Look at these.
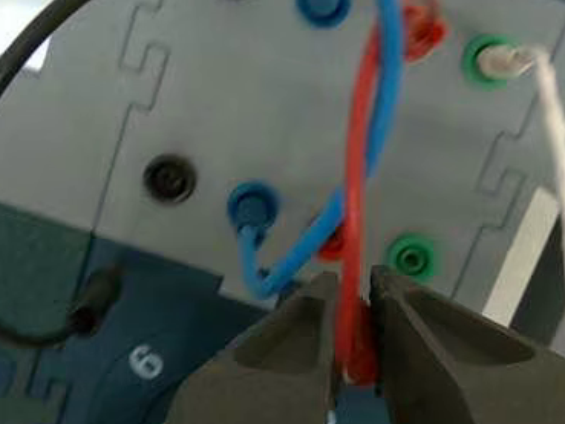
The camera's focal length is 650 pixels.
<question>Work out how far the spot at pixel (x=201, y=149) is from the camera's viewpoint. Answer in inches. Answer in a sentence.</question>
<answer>Measured from the camera, the spot at pixel (x=201, y=149) is 6.8 in away.</answer>
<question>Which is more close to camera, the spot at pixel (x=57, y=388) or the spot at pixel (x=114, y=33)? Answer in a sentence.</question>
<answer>Between the spot at pixel (x=57, y=388) and the spot at pixel (x=114, y=33), the one that comes first in depth is the spot at pixel (x=114, y=33).</answer>
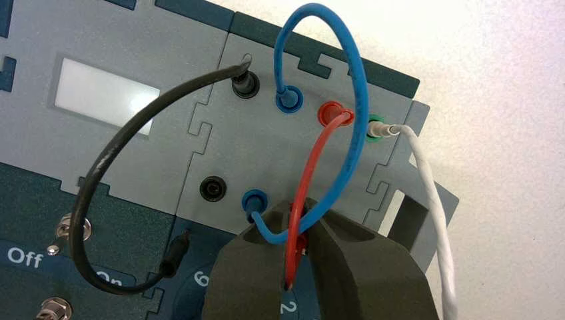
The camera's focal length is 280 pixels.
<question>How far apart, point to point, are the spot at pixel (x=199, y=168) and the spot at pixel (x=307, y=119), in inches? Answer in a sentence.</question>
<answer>The segment joining the spot at pixel (x=199, y=168) and the spot at pixel (x=307, y=119) has a length of 2.5 in.</answer>
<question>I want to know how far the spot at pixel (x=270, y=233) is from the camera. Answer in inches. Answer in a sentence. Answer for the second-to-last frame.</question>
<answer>Looking through the camera, the spot at pixel (x=270, y=233) is about 7.0 in away.</answer>
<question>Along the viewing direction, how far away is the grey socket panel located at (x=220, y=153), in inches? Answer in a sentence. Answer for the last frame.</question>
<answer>The grey socket panel located at (x=220, y=153) sits 5.8 in from the camera.</answer>
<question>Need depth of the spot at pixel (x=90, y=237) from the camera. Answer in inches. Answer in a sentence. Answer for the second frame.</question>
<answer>Relative to the camera, the spot at pixel (x=90, y=237) sits at a depth of 6.1 in.</answer>
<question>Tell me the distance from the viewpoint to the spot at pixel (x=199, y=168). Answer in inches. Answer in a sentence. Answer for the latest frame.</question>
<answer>The estimated depth of the spot at pixel (x=199, y=168) from the camera is 5.9 in.</answer>
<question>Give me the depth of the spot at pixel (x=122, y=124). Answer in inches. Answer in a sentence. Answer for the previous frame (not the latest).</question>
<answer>The spot at pixel (x=122, y=124) lies at roughly 6.8 in from the camera.</answer>
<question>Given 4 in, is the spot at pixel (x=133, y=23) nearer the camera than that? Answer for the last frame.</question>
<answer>nope</answer>
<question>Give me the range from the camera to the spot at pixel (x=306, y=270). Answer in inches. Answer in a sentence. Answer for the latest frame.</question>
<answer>Looking through the camera, the spot at pixel (x=306, y=270) is about 6.4 in away.</answer>
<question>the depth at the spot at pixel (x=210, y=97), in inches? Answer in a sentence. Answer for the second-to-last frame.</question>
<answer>The z-distance from the camera to the spot at pixel (x=210, y=97) is 6.7 in.</answer>
